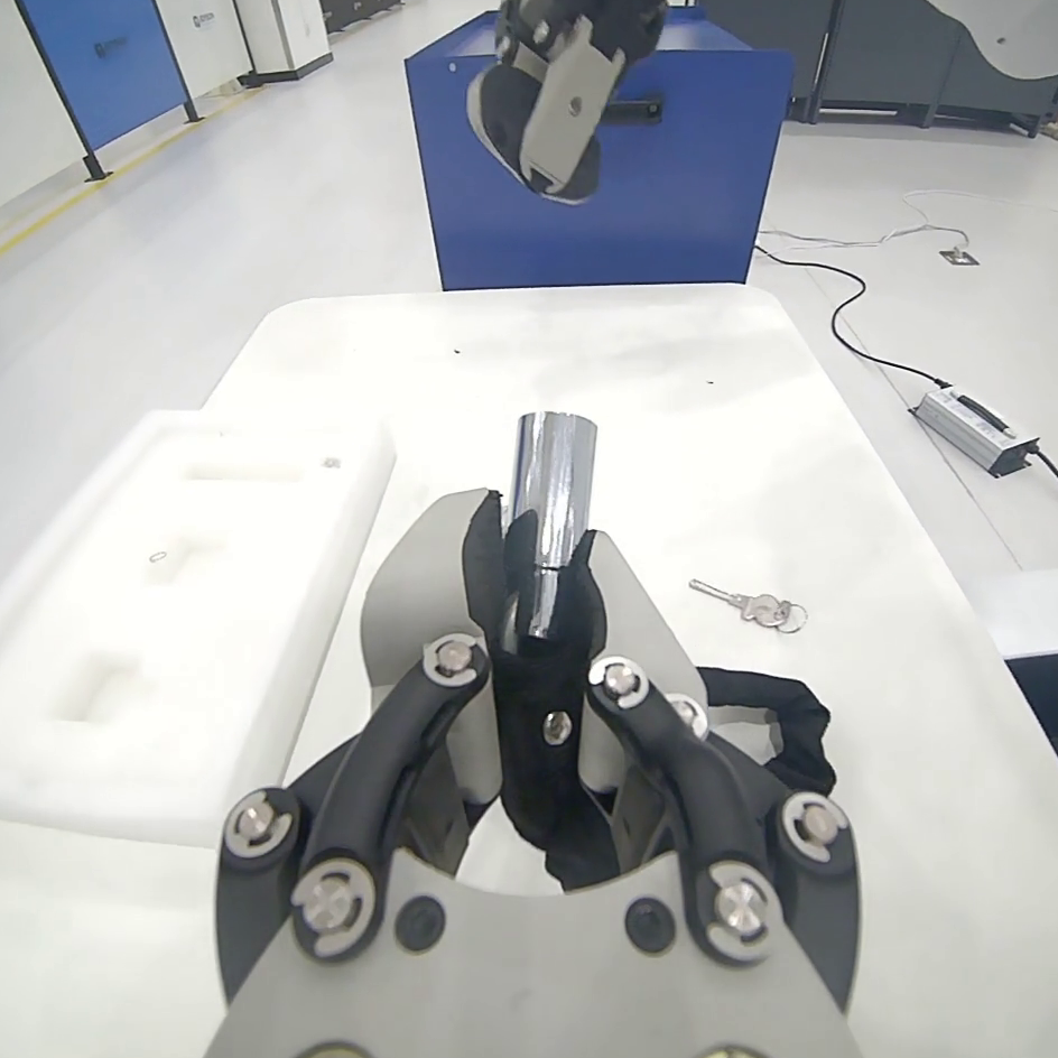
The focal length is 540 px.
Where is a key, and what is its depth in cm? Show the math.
Location: (754, 604)
Edges: (688, 585), (805, 624)
Span in pixels = sqrt((805 - 688)**2 + (624 - 585)**2) = 123 px
True span ~ 7.4 cm
Distance = focal length * true span / span in pixels = 540 * 7.4 / 123 = 32.5 cm
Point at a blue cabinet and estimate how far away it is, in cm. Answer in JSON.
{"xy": [671, 192], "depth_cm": 60.2}
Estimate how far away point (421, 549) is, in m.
0.11
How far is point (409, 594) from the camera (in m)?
0.10
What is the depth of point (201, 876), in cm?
24.5
